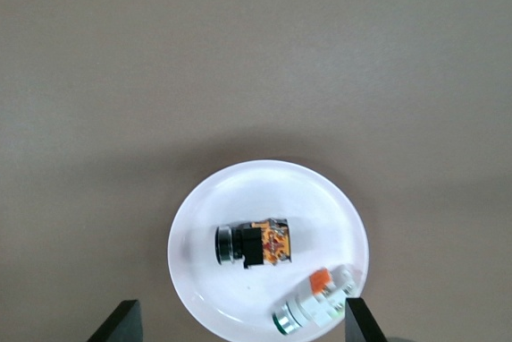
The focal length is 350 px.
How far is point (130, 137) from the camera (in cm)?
32.0
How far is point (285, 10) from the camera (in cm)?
29.5
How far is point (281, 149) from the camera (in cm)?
31.8
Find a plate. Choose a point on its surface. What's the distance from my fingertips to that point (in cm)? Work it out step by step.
Where the fingertips would meet: pixel (242, 304), depth ≈ 16.4 cm
Plate: pixel (230, 298), depth ≈ 34.4 cm
Forward = object depth - fingertip depth = 34.4 - 16.4 = 18.0 cm
Right of the fingertips ≈ -2.4 cm
Down from the fingertips ≈ 6.0 cm
Straight-line distance = √(forward² + right² + down²) = √(18.0² + (-2.4)² + 6.0²) = 19.1 cm
